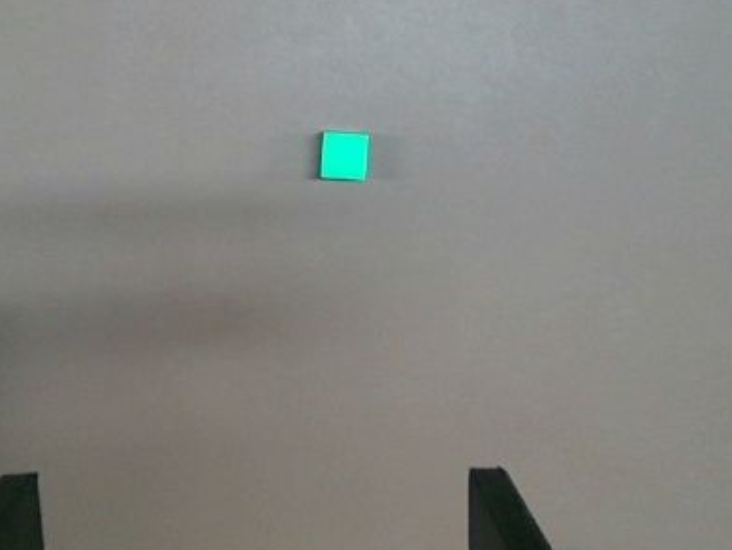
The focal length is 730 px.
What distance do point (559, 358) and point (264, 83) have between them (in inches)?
13.38

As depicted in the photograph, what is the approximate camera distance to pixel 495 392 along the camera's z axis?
2.124 feet

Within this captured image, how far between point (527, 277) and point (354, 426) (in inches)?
7.69

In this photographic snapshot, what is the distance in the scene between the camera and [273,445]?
0.644 m

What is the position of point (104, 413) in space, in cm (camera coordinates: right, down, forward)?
(-22.8, 12.0, 62.6)

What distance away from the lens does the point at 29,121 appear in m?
0.563

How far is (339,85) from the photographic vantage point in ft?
1.887

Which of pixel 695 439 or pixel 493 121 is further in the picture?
pixel 695 439

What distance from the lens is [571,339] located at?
641 millimetres

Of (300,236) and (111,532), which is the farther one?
(111,532)

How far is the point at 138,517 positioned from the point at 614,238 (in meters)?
0.479

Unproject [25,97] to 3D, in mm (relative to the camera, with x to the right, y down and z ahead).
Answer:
(-276, -143, 558)

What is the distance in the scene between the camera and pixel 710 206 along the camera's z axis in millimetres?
621

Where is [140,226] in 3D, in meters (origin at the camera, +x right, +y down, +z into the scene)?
(-0.188, -0.040, 0.590)

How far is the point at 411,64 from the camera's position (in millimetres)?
576

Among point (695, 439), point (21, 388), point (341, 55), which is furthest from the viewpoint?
point (695, 439)

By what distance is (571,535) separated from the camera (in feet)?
2.247

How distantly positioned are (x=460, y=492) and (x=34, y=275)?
1.358 feet

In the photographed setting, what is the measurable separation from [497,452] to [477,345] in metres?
0.100

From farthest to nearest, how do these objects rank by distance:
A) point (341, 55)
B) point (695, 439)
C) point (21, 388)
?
point (695, 439) → point (21, 388) → point (341, 55)

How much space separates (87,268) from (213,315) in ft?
0.370

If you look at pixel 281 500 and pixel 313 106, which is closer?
pixel 313 106

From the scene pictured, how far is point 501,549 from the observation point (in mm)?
130
